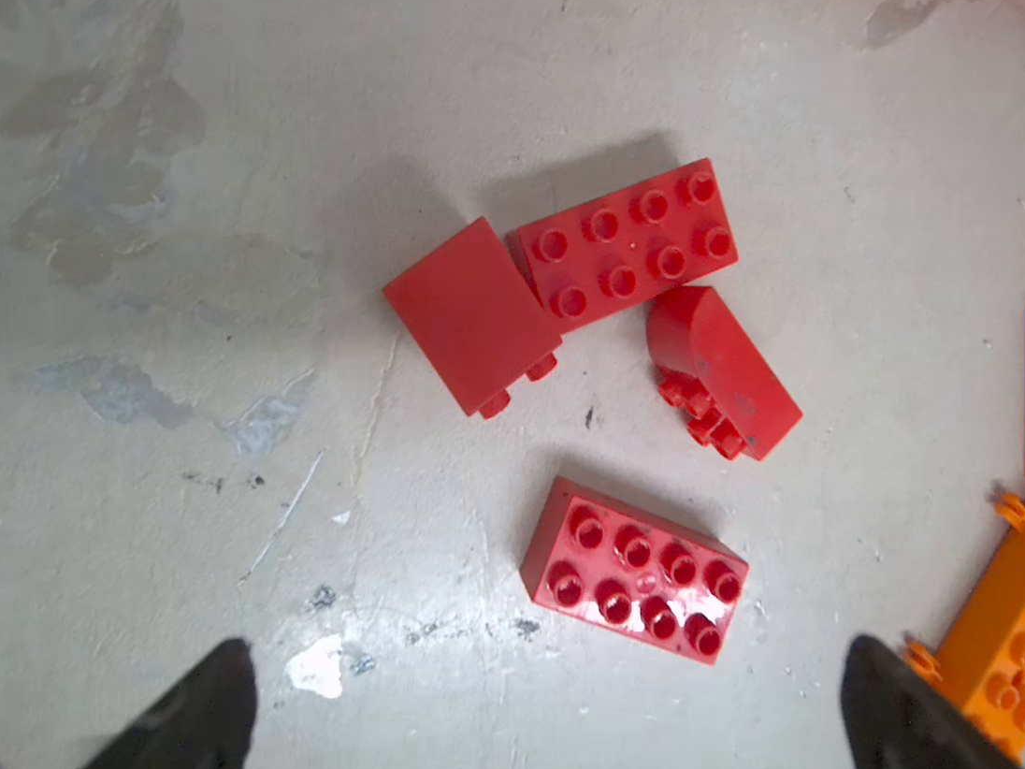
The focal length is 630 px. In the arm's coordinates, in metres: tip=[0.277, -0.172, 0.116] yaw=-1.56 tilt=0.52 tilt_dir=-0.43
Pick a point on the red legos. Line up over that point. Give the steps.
Red legos: pixel (622, 239)
Where the gripper would land: (459, 481)
Offset right in the image ≈ 0.047 m
Offset up in the image ≈ 0.069 m
Image right, in the arm's axes = (cos(yaw), sin(yaw)) = (cos(-1.56), sin(-1.56)) = (0.011, -1.000)
Image up, in the arm's axes = (-sin(yaw), cos(yaw)) = (1.000, 0.011)
Move = offset right · image right + offset up · image up = 0.047 · (0.011, -1.000) + 0.069 · (1.000, 0.011) = (0.070, -0.046) m
Target = tip + move = (0.277, -0.172) + (0.070, -0.046) = (0.347, -0.218) m
Length of the move = √(0.070² + (-0.046)²) = 0.084 m
Lined up before the move (within 0.02 m)? 0.084 ≥ 0.02, so no
